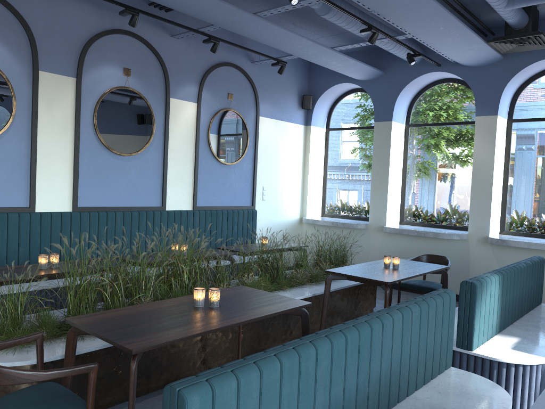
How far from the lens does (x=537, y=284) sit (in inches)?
189

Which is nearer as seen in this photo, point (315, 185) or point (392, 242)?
point (392, 242)

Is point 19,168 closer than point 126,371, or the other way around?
point 126,371

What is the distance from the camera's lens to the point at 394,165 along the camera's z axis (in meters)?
7.73

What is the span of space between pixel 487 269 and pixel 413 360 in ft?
15.1

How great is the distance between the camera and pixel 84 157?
5.54 meters

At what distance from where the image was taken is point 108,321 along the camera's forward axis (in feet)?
8.80

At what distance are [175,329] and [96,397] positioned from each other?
1018mm

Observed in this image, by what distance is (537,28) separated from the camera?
577 cm

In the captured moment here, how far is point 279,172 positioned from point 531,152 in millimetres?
3869

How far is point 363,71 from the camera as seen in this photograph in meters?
7.37

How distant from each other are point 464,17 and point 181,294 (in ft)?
16.0

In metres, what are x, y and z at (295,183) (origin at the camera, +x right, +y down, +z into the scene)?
(0.42, -0.38, 8.58)

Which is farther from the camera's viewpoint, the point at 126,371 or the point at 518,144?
the point at 518,144

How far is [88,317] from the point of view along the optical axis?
2747 millimetres

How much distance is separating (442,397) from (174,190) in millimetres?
4730

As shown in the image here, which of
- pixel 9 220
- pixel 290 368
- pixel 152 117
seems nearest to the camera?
pixel 290 368

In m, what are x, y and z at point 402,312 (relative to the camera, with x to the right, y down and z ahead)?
(0.68, 0.57, 2.48)

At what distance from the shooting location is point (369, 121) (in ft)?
27.6

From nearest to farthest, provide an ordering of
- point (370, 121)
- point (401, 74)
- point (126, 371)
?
point (126, 371) < point (401, 74) < point (370, 121)

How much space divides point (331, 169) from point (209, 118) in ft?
9.60

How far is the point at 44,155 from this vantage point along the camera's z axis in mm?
5193

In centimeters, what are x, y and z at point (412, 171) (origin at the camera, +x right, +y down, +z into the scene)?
(233, -56, 789)
